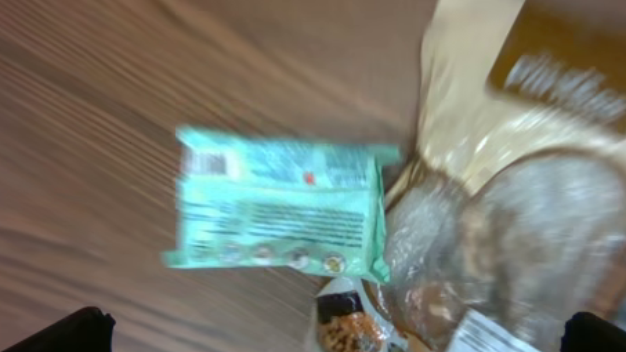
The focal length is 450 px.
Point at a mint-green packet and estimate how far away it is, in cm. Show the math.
Pixel: (279, 198)
Opposite edges: (178, 197), (383, 216)
Size in the image = √((383 - 178)² + (216 - 197)²) = 206 px
Real size ≈ 11.3 cm
Distance = focal length · real size / size in the image = 450 · 11.3 / 206 = 24.7 cm
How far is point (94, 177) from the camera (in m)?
0.272
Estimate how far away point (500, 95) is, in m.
0.213
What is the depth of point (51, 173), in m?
0.274
